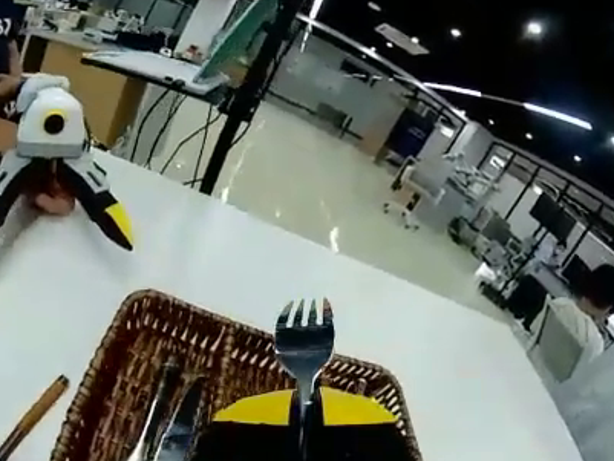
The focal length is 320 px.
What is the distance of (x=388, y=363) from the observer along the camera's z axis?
37.7cm

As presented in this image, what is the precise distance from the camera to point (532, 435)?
0.36 m

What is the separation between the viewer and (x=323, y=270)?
499 mm

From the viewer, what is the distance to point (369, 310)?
466 mm

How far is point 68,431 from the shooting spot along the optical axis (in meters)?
0.11

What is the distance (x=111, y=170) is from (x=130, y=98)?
165.0 cm

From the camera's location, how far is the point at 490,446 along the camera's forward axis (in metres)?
0.31

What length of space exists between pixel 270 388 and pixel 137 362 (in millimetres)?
115

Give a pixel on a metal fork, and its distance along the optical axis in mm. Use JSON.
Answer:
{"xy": [303, 330], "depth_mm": 136}

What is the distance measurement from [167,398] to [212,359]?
2.12 inches

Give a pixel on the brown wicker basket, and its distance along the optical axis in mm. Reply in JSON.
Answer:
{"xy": [86, 425], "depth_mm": 135}

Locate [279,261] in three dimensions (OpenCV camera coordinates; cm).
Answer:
(-3.9, 4.4, 46.1)

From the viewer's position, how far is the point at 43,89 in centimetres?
23.5

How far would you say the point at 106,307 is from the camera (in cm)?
24.7

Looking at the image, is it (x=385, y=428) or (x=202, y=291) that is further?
(x=202, y=291)

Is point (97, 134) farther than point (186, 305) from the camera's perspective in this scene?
Yes

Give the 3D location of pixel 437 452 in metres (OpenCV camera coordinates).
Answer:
(0.145, 0.242, 0.273)

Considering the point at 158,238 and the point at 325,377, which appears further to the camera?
the point at 158,238

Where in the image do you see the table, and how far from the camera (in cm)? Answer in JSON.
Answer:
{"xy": [48, 228], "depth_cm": 27.4}

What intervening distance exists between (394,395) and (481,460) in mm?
191
